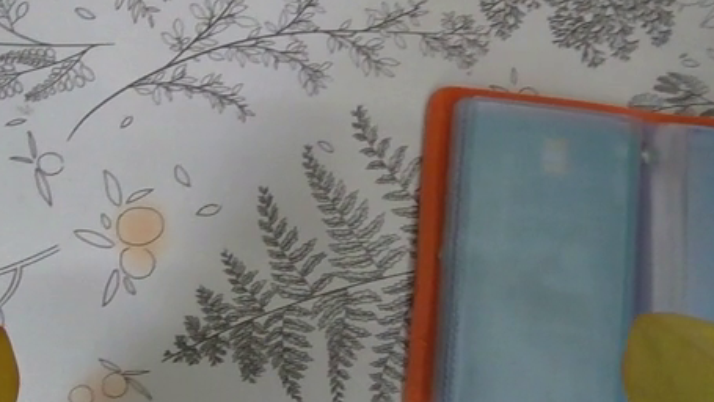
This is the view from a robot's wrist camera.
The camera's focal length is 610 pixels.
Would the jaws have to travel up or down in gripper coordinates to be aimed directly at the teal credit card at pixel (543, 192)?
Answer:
Shift down.
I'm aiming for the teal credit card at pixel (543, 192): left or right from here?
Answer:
Right, no doubt.
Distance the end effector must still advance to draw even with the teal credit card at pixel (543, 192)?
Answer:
Estimated 8.5cm.
